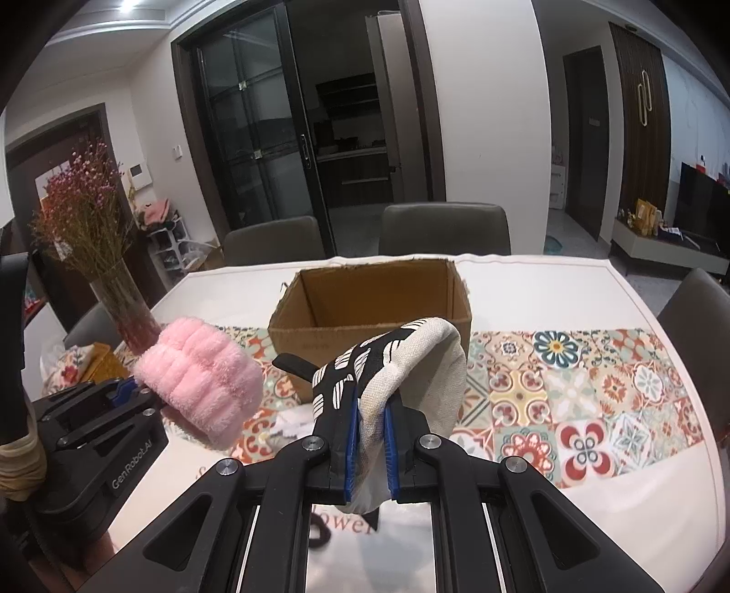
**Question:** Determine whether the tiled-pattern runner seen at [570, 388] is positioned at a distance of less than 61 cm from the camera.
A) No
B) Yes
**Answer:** B

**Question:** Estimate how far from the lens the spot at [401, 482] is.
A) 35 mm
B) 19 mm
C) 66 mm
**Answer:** C

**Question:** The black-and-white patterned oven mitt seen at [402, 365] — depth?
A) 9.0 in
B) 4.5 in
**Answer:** B

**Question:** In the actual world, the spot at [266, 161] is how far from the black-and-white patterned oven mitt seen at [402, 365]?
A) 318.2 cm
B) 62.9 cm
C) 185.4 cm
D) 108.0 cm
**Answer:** C

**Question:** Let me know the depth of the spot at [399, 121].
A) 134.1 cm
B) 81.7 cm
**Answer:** A

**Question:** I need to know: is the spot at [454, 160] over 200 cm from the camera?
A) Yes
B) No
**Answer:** B

